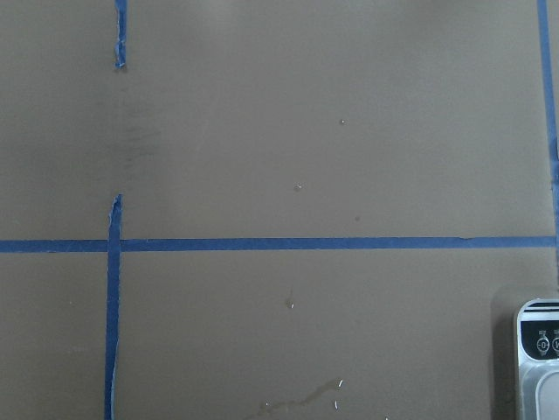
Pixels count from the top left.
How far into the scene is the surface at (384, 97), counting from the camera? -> It's roughly 371mm from the lens.
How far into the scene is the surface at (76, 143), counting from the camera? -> It's roughly 334mm from the lens.
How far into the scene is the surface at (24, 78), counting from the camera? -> It's roughly 333mm from the lens.
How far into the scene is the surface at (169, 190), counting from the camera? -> It's roughly 340mm from the lens.
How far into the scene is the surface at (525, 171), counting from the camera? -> It's roughly 381mm from the lens.
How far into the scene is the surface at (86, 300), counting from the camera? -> It's roughly 325mm from the lens.
